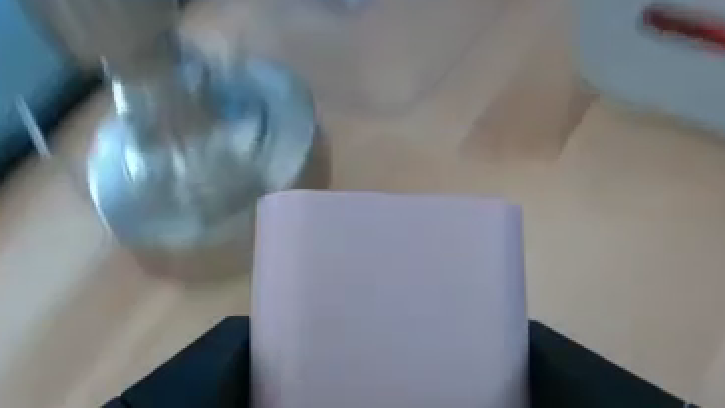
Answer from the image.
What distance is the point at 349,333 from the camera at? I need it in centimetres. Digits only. 8.9
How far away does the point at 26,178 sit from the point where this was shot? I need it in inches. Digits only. 15.4
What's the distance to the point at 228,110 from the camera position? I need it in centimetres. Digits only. 31.7
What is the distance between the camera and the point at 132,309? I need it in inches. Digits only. 12.6
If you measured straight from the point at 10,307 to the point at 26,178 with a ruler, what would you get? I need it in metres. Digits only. 0.094
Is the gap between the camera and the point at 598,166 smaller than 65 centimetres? Yes
